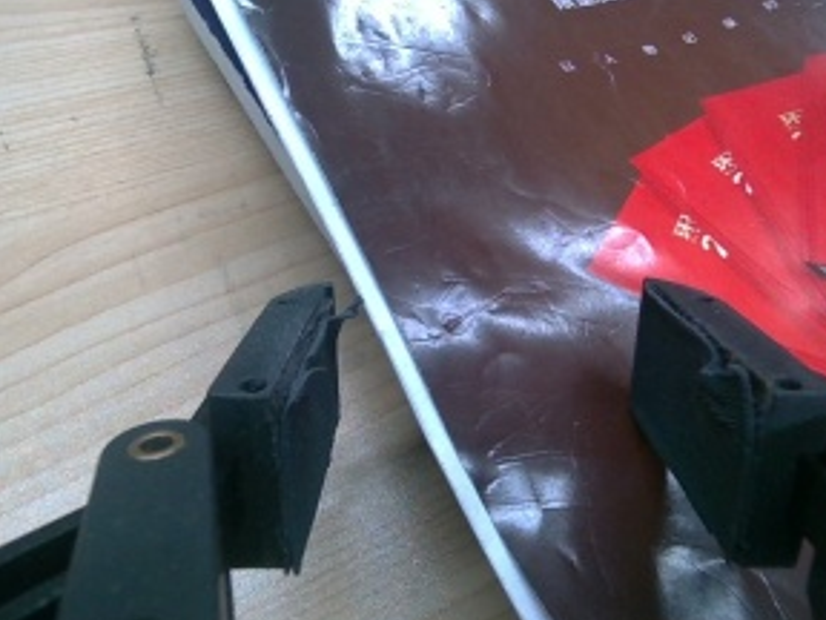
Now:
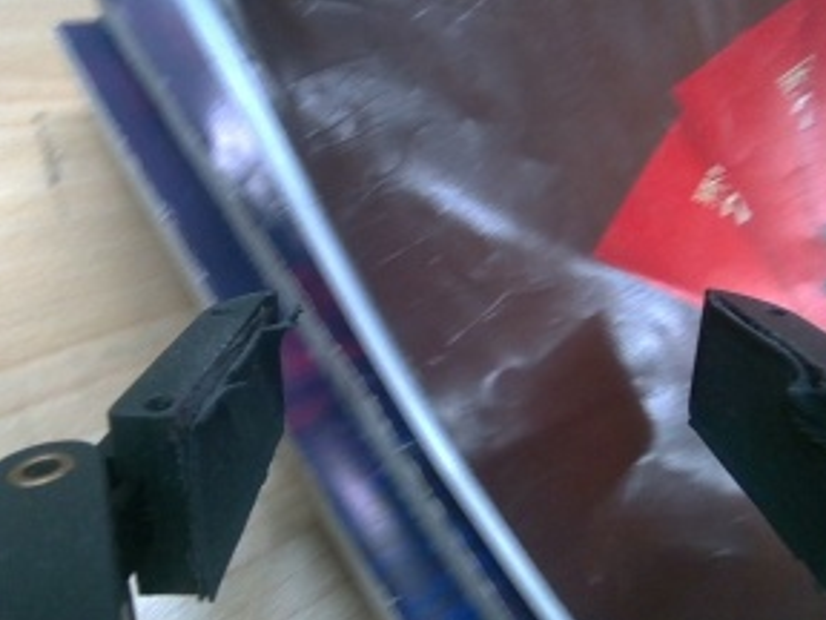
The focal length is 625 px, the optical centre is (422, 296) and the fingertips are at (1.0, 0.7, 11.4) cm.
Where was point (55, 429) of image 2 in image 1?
[162, 277]
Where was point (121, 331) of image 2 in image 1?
[211, 196]
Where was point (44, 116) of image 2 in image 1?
[138, 18]
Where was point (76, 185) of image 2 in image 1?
[167, 76]
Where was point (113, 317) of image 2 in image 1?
[204, 184]
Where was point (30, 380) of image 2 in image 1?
[140, 234]
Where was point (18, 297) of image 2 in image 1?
[127, 168]
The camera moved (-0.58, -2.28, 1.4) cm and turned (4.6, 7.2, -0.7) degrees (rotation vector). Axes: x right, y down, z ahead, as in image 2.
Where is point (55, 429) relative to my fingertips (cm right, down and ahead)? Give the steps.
Match in image 1: (162, 277)
Lens distortion: small
Corrected for the turn = (162, 277) rotated by (-4.6, -7.2, 0.7) degrees = (64, 324)
Shift in y = 324 - 429 = -105 px
Pixels from centre = 324 - 296 = 28 px
Depth = (focal length * move down - pixels from centre * move ahead) / shift = (625 * (-2.28) - 28 * 1.4) / (-105) = (-1425 - 39.2) / (-105) = -1464.2 / (-105) = 13.9 cm
Right of the camera = (x - centre x) * depth / focal length = (55 - 422) * 13.9 / 625 = -8.2 cm
Down from the camera = (y - centre y) * depth / focal length = (429 - 296) * 13.9 / 625 = 3.0 cm
From the fingertips = (right, down, depth) - fingertips = (-8.2, 3.0, 13.9) - (1.0, 0.7, 11.4) = (-9.2, 2.3, 2.5) cm
Would closing now pinch that exact spot? no
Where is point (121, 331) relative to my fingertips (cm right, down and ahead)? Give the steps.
Match in image 1: (211, 196)
Lens distortion: small
Corrected for the turn = (211, 196) rotated by (-4.6, -7.2, 0.7) degrees = (123, 240)
Shift in y = 240 - 331 = -91 px
Pixels from centre = 240 - 296 = -56 px
Depth = (focal length * move down - pixels from centre * move ahead) / shift = (625 * (-2.28) - (-56) * 1.4) / (-91) = (-1425 - (-78.4)) / (-91) = -1346.6 / (-91) = 14.8 cm
Right of the camera = (x - centre x) * depth / focal length = (121 - 422) * 14.8 / 625 = -7.1 cm
Down from the camera = (y - centre y) * depth / focal length = (331 - 296) * 14.8 / 625 = 0.8 cm
From the fingertips = (right, down, depth) - fingertips = (-7.1, 0.8, 14.8) - (1.0, 0.7, 11.4) = (-8.1, 0.1, 3.4) cm
Would closing now pinch that exact spot? no
